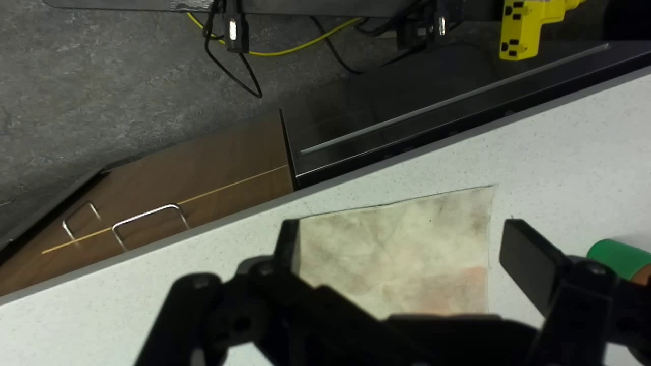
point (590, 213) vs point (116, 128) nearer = Point (590, 213).
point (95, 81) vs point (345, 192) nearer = Point (345, 192).
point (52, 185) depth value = 1.32 m.
